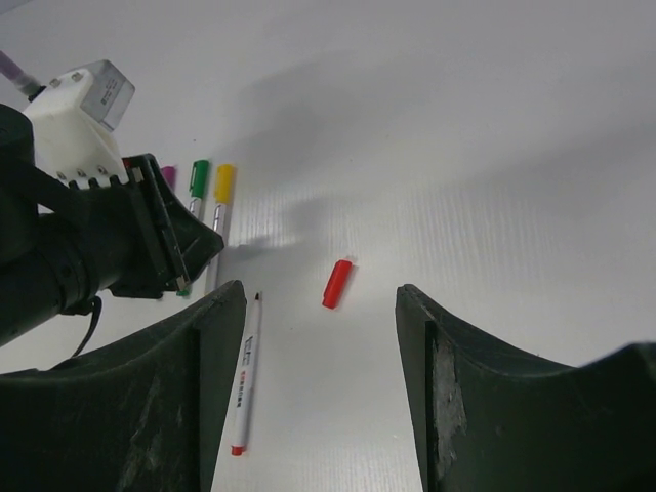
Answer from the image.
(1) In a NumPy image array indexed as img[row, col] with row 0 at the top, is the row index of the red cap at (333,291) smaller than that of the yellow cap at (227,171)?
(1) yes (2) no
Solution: 2
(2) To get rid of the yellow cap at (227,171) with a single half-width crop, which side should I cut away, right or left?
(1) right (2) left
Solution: 2
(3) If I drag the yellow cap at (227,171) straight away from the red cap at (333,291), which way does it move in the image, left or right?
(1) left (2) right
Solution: 1
